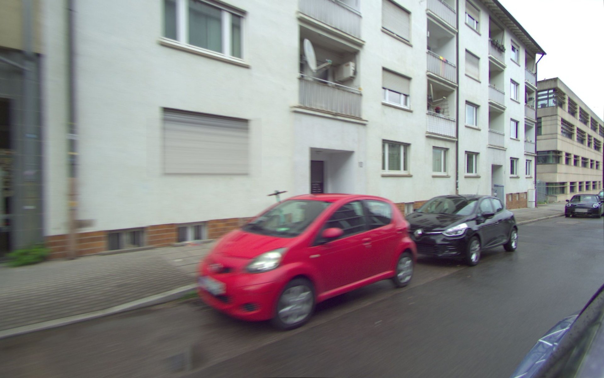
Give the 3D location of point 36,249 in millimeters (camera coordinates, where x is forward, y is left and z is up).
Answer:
(5456, 4569, -1080)

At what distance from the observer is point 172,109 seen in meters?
7.16

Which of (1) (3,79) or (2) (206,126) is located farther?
(2) (206,126)

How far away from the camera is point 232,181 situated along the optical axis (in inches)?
316

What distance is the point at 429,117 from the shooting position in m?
14.6

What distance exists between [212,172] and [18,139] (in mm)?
3565

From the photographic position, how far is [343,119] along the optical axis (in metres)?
10.7

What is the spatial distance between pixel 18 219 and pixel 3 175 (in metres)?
0.81

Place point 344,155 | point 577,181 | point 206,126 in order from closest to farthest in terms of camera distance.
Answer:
point 206,126
point 344,155
point 577,181

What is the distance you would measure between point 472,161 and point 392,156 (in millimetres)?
8491

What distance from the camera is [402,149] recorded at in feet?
43.9

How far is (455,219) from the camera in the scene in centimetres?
650

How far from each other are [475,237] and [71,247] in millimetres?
7842

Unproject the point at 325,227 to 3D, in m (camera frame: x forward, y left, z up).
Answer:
(5.90, -0.52, -0.76)

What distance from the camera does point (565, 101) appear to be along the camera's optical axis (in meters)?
45.3

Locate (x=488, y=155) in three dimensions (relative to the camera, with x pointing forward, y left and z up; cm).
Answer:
(1936, -1179, 177)

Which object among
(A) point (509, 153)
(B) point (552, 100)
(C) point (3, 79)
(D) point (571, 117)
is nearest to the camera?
(C) point (3, 79)

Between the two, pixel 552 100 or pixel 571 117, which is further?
pixel 571 117

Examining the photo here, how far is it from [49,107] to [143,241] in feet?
9.85

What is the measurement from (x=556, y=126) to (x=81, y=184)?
2104 inches

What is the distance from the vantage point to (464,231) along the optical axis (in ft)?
21.2

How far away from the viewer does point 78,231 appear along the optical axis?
594 cm
